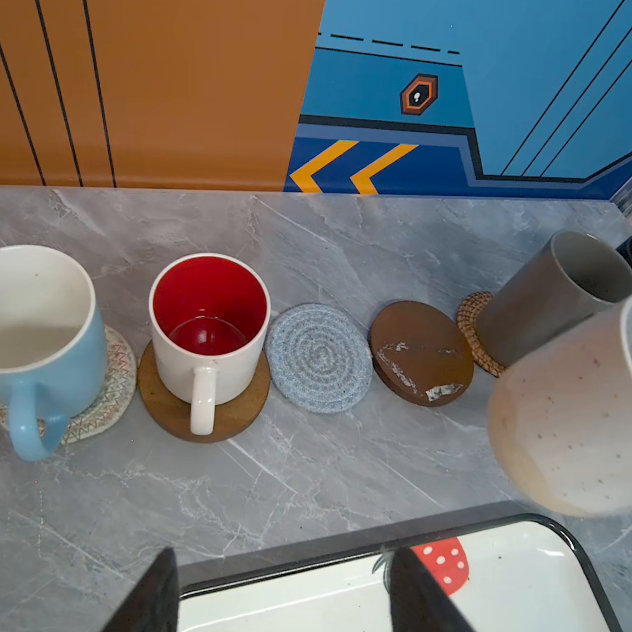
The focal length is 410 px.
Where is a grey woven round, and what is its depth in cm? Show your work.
Position in the image: (315, 344)
Edges: (307, 304), (331, 413)
Span in pixels = √((331 - 307)² + (413 - 304)²) = 112 px
Physical span ≈ 10.7 cm
Distance = focal length × physical span / span in pixels = 410 × 10.7 / 112 = 39.2 cm
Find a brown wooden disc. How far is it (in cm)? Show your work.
Position in the image: (420, 352)
Edges: (388, 306), (451, 401)
Span in pixels = √((451 - 388)² + (401 - 306)²) = 114 px
Physical span ≈ 10.8 cm
Distance = focal length × physical span / span in pixels = 410 × 10.8 / 114 = 38.8 cm
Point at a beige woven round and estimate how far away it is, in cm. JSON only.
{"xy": [473, 304], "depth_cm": 46.2}
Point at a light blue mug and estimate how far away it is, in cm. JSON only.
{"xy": [15, 322], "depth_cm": 28.5}
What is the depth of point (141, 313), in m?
0.38
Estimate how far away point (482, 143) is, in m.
0.54
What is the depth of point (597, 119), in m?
0.55
